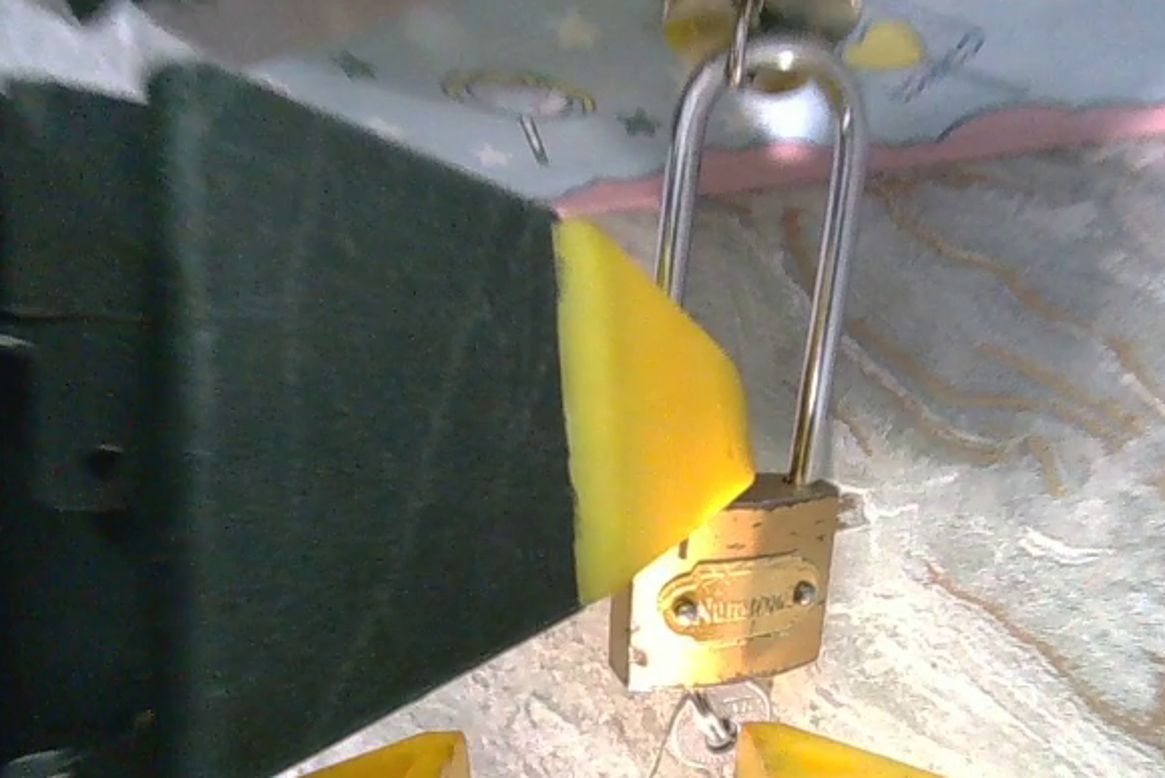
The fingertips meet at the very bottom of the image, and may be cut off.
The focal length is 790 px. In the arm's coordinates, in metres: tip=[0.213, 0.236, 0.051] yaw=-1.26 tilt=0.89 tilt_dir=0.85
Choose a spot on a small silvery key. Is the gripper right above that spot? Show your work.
Small silvery key: at (710, 722)
Where the gripper would land: (604, 766)
Offset right in the picture ≈ -0.002 m
Offset up in the picture ≈ 0.005 m
Picture right, in the arm's axes = (cos(yaw), sin(yaw)) = (cos(-1.26), sin(-1.26)) = (0.306, -0.952)
Picture up, in the arm's axes = (-sin(yaw), cos(yaw)) = (0.952, 0.306)
Move = offset right × picture right + offset up × picture up = -0.002 × (0.306, -0.952) + 0.005 × (0.952, 0.306) = (0.004, 0.003) m
New position = tip + move = (0.213, 0.236) + (0.004, 0.003) = (0.217, 0.239) m
Distance to move = √(0.004² + 0.003²) = 0.005 m
Lined up (within 0.02 m)? 0.005 < 0.02, so yes
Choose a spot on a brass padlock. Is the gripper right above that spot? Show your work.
Brass padlock: at (734, 600)
Where the gripper would land: (604, 766)
Offset right in the picture ≈ 0.015 m
Offset up in the picture ≈ 0.019 m
Picture right, in the arm's axes = (cos(yaw), sin(yaw)) = (cos(-1.26), sin(-1.26)) = (0.306, -0.952)
Picture up, in the arm's axes = (-sin(yaw), cos(yaw)) = (0.952, 0.306)
Move = offset right × picture right + offset up × picture up = 0.015 × (0.306, -0.952) + 0.019 × (0.952, 0.306) = (0.023, -0.008) m
New position = tip + move = (0.213, 0.236) + (0.023, -0.008) = (0.236, 0.228) m
Distance to move = √(0.023² + (-0.008)²) = 0.024 m
Lined up (within 0.02 m)? 0.024 ≥ 0.02, so no
